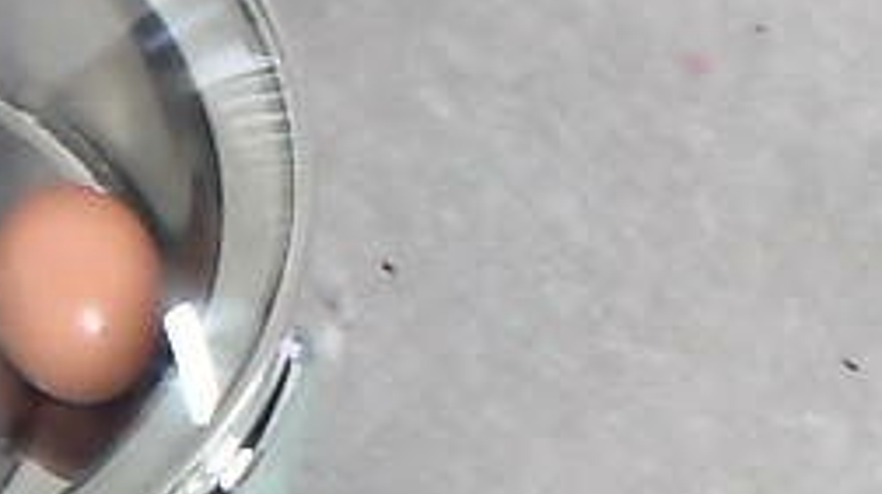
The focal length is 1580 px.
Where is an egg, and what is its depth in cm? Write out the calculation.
Location: (75, 271)
Edges: (73, 183), (73, 401)
Size in the image = 401 − 183 = 218 px
Actual size ≈ 5.5 cm
Depth = focal length × actual size ÷ size in the image = 1580 × 5.5 ÷ 218 = 39.9 cm
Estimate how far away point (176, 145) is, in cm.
39.3
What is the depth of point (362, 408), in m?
0.487
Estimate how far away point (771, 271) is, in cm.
55.9
